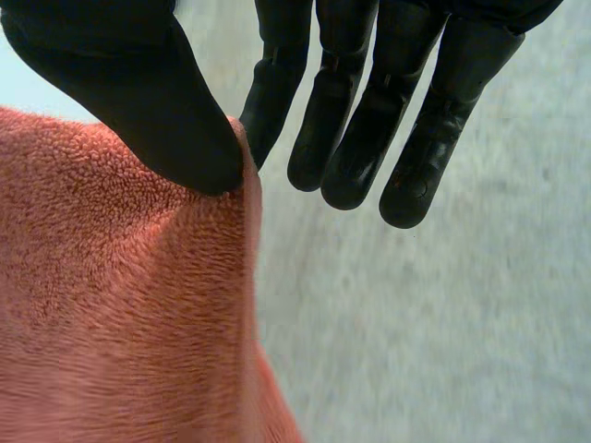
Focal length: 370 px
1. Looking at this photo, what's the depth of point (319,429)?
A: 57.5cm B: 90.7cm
A
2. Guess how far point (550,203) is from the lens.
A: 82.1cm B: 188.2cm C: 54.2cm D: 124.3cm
C
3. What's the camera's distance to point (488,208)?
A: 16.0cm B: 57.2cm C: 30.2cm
B
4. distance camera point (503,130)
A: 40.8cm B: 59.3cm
B
